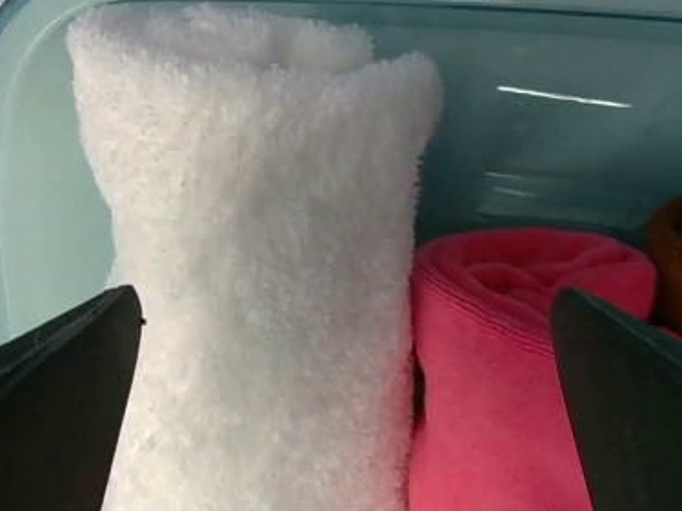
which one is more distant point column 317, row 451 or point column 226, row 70 point column 317, row 451
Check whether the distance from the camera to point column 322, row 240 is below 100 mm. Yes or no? no
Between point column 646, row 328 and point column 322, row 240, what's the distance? 89 mm
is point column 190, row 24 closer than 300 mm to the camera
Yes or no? yes
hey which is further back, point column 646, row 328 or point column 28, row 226 point column 28, row 226
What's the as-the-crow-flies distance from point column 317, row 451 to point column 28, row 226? 132 mm
